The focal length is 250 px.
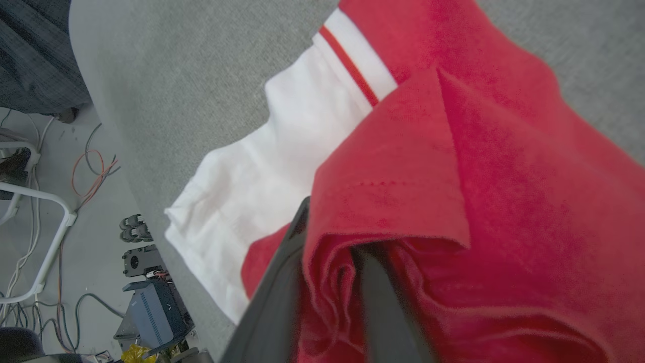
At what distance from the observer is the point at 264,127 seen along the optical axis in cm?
14.2

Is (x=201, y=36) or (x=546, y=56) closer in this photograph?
(x=546, y=56)

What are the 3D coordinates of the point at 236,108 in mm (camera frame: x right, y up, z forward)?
(-51, 44, 151)

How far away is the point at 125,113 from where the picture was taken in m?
0.21

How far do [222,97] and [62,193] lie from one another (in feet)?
5.04

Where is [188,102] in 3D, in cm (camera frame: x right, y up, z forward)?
(-9.2, 5.5, 17.1)

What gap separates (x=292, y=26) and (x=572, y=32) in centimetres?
12.5

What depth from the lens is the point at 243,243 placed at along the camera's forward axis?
0.458 ft

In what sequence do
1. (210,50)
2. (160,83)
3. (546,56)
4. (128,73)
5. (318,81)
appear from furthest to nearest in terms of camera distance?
(128,73) > (160,83) > (210,50) > (318,81) > (546,56)

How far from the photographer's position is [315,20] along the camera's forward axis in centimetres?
13.1

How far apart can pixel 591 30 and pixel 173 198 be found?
238 millimetres

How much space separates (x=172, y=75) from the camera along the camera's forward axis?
0.18 m

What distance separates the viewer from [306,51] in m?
0.13

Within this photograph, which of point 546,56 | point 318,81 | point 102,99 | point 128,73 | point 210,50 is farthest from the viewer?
point 102,99

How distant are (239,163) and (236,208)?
27 millimetres

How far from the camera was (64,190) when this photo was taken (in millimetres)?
1133

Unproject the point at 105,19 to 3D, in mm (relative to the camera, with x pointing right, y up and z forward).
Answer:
(-215, 161, 236)

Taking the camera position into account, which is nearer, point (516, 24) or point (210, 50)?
point (516, 24)

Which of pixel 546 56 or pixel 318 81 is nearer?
pixel 546 56

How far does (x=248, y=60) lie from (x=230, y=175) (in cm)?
7.0

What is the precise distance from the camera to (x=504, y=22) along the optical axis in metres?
0.10

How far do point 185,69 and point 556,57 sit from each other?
206 mm

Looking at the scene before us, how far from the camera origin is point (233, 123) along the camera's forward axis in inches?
5.96
